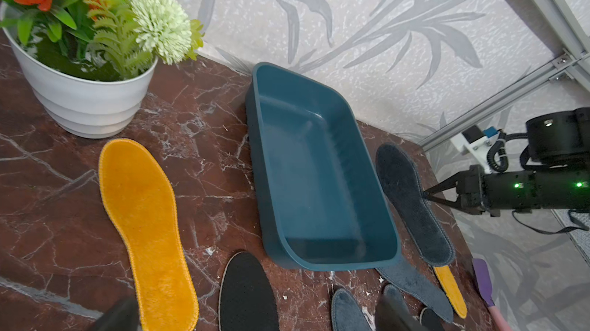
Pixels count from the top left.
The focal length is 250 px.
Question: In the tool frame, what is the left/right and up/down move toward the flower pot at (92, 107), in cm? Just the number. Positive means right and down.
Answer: -16.9, -2.7

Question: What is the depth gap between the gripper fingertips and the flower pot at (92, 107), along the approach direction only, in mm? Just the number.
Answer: 189

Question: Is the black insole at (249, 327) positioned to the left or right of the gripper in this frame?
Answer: left

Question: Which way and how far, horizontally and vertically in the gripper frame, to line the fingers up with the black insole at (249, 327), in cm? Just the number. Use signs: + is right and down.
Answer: -1.1, 20.6

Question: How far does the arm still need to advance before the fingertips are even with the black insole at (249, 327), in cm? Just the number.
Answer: 12.3

